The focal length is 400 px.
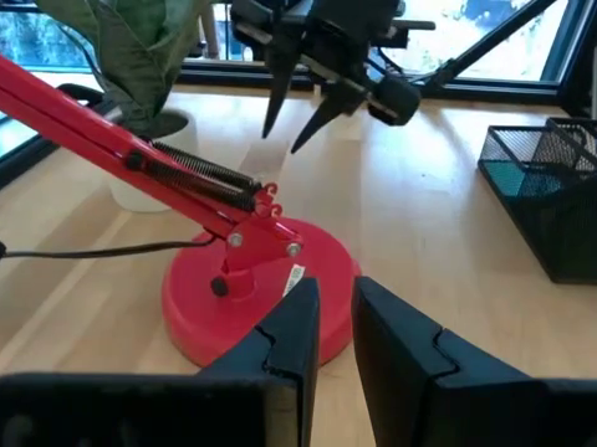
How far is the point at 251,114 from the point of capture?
0.611m

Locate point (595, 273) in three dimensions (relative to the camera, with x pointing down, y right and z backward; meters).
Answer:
(0.040, 0.236, -0.319)

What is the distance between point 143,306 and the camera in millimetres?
293

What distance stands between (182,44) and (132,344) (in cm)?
24.7

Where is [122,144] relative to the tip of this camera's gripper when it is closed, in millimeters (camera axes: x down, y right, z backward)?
(-60, -99, -94)

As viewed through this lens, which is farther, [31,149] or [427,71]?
[427,71]

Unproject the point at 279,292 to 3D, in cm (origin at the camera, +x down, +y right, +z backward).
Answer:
(4.7, -1.3, -27.4)

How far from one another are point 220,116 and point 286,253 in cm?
40.7

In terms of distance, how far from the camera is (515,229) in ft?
1.266

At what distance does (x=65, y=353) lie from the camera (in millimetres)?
258

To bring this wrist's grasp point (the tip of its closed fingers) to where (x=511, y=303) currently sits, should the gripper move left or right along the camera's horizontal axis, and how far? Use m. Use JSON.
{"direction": "right", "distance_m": 0.153}

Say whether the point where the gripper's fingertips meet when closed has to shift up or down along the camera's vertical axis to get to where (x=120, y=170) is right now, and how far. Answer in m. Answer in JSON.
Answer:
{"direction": "up", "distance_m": 0.048}

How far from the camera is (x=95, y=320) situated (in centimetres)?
28.1

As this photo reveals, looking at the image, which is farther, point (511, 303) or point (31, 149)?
point (31, 149)

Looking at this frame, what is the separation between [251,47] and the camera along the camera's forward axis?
0.388 metres

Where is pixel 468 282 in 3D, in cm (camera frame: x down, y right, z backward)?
(4.8, 13.7, -32.4)

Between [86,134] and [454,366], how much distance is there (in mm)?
203

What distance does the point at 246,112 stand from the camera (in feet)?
2.036

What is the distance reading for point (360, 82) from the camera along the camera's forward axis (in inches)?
14.30

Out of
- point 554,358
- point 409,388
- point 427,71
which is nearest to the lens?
point 409,388

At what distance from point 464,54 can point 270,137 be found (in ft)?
1.130

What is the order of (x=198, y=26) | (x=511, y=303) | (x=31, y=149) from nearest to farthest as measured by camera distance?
(x=511, y=303), (x=198, y=26), (x=31, y=149)

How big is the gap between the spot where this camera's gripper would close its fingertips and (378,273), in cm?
22.8

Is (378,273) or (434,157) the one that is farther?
(434,157)

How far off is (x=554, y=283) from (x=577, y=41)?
0.510 meters

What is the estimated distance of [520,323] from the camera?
0.289m

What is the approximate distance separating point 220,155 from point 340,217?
18.7 cm
